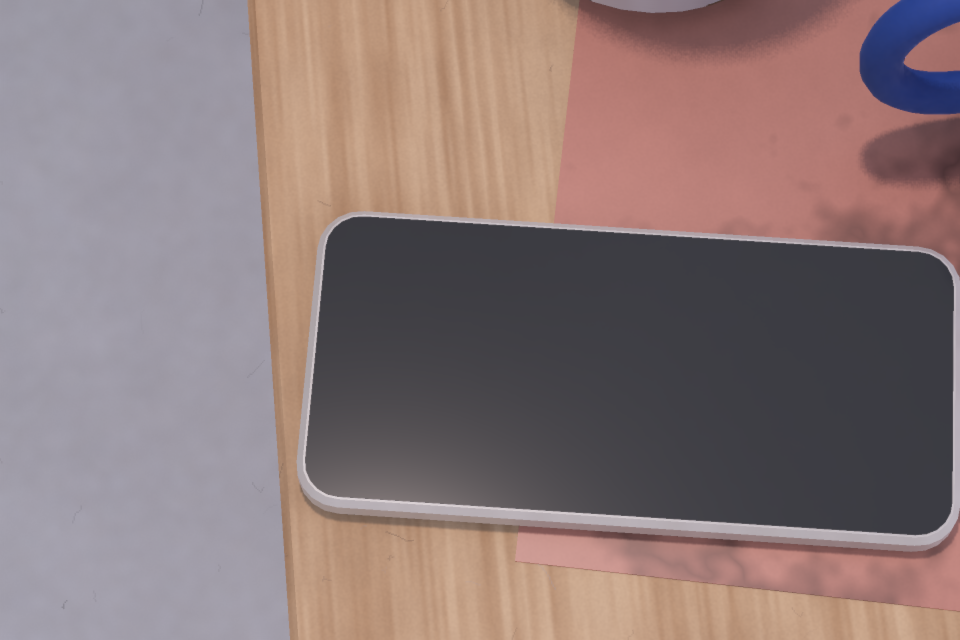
Kindly provide the distance between the phone at 633,381 and the surface at 891,14. [cm] Round it.
10
What's the camera depth reading for the phone at 633,381? [cm] Round it.
60
What's the z-distance of the surface at 916,346 from the camera? [cm] Round it.
60
how far is it the surface at 617,493 to the surface at 468,358
[cm] Round it.
5
Can you tell how far the surface at 255,315 is from the camera? [cm] Round it.
137
Need depth of the surface at 947,561 from the camera. [cm] Round it.
60
The surface at 917,498 is less than 87 cm from camera, true?
yes
